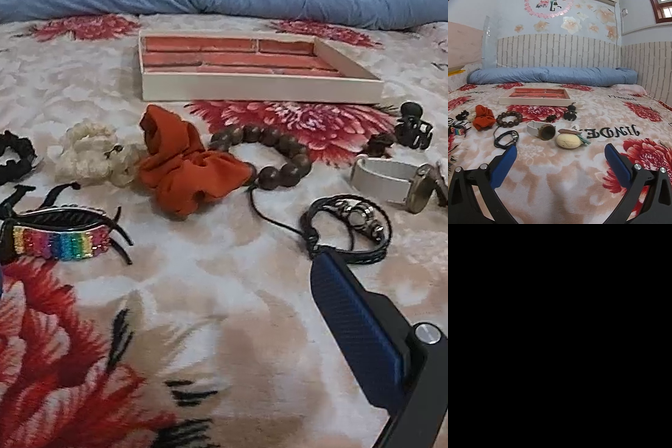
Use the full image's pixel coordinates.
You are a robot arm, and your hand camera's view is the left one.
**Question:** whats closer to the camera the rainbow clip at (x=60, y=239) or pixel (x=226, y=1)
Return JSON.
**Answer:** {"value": "rainbow clip at (x=60, y=239)"}

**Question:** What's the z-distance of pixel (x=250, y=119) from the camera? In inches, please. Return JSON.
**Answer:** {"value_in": 15.6}

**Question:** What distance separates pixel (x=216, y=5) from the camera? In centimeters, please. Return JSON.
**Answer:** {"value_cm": 85.7}

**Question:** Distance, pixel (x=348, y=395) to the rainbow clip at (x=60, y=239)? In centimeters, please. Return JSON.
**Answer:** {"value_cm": 17.7}

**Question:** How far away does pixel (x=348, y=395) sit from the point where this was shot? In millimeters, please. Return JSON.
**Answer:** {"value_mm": 161}

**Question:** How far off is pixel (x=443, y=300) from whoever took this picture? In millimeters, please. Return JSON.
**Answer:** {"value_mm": 204}

